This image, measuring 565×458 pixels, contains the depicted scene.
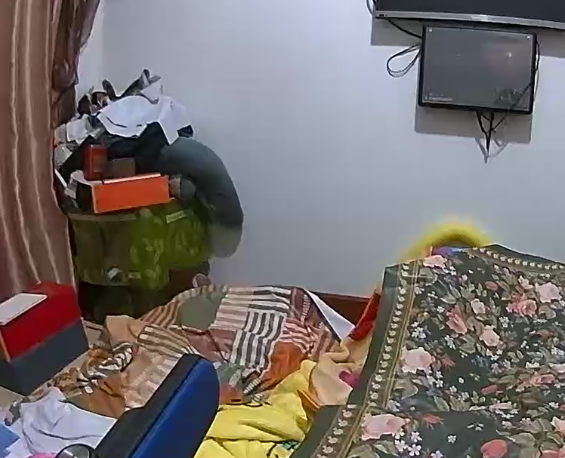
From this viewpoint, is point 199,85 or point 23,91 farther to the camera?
point 199,85

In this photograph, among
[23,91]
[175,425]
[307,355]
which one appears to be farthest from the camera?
[23,91]

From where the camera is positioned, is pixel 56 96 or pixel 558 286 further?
pixel 56 96

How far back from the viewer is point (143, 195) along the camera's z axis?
156.5 centimetres

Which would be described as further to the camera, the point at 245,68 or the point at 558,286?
the point at 245,68

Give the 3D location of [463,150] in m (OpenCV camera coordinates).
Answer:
(0.634, -0.284, 1.543)

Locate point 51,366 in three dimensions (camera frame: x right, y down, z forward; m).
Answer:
(-0.605, 0.331, 1.038)

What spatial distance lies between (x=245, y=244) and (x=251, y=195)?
21.2 cm

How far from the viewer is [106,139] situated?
1.634 m

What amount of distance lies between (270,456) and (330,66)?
144.3 centimetres

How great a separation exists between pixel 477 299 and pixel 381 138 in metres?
0.943

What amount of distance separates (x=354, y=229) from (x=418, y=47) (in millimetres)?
727

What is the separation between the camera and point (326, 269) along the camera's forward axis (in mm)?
1854

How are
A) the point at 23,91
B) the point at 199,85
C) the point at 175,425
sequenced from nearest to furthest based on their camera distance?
1. the point at 175,425
2. the point at 23,91
3. the point at 199,85

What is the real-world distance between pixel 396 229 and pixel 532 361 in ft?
3.447

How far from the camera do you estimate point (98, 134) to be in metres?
1.664

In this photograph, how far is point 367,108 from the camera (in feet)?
5.392

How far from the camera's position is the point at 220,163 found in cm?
176.9

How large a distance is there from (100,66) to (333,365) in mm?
1927

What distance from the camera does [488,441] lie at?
42.1 centimetres

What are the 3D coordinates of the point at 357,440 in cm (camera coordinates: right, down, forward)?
(7.3, 23.5, 47.6)

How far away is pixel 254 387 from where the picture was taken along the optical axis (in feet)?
3.100

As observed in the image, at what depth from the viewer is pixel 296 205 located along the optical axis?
1.835 metres
